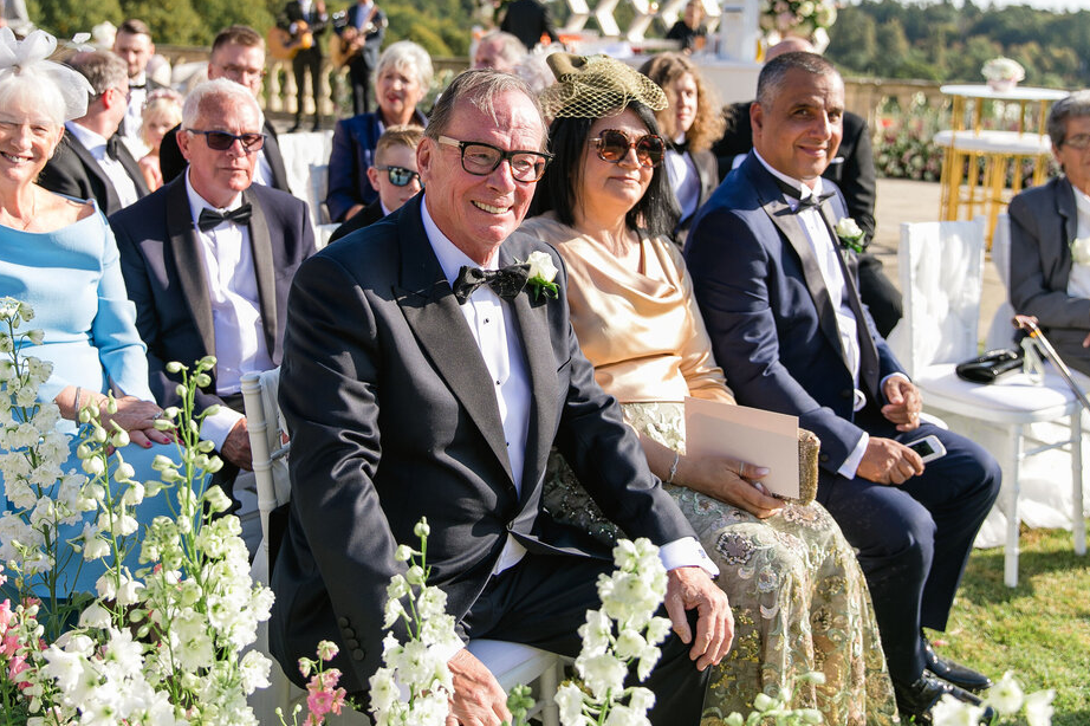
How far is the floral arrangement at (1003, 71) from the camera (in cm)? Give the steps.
Edge pixels: (981, 72), (1025, 72)
True size ≈ 36.6 cm
Size in the image = 1025 − 981 = 44 px
Focal length ≈ 1100 px
Depth = focal length × true size ÷ size in the image = 1100 × 36.6 ÷ 44 = 915.0 cm
